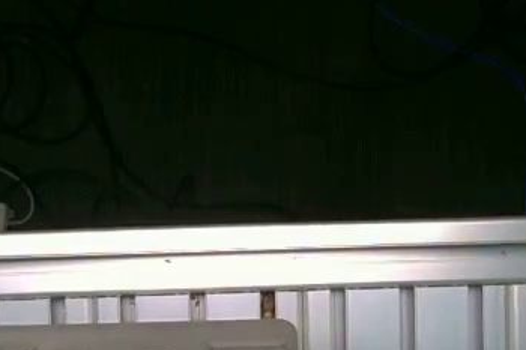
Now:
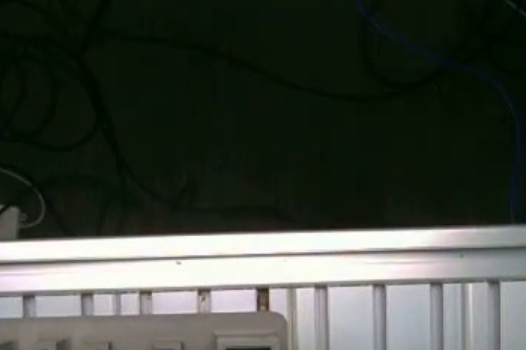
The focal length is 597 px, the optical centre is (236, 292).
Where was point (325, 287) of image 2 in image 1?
[342, 290]
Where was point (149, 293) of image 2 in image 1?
[132, 297]
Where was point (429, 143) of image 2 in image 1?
[439, 136]
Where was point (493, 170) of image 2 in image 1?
[507, 164]
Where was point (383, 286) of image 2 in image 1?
[412, 288]
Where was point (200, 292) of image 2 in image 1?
[193, 295]
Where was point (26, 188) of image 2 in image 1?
[14, 183]
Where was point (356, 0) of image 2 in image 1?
out of view
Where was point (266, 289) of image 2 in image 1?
[272, 292]
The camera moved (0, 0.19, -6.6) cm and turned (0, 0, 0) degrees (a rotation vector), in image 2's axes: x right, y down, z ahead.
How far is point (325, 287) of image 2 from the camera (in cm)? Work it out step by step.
Match in image 1: (342, 290)
Lens distortion: small
Without the rotation = (342, 290) rotated by (0, 0, 0) degrees = (342, 290)
Disparity in x = 342 - 325 = 17 px
Pixels from centre = 342 - 236 = 106 px
Depth = (focal length · move right - pixels from centre · move ahead) / disparity = (597 · 0 - 106 · (-6.6)) / 17 = (0 - (-699.6)) / 17 = 699.6 / 17 = 41.2 cm
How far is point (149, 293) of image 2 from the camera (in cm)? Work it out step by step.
Match in image 1: (132, 297)
Lens distortion: small
Without the rotation = (132, 297) rotated by (0, 0, 0) degrees = (132, 297)
Disparity in x = 132 - 149 = -17 px
Pixels from centre = 132 - 236 = -104 px
Depth = (focal length · move right - pixels from centre · move ahead) / disparity = (597 · 0 - (-104) · (-6.6)) / (-17) = (0 - 686.4) / (-17) = -686.4 / (-17) = 40.4 cm
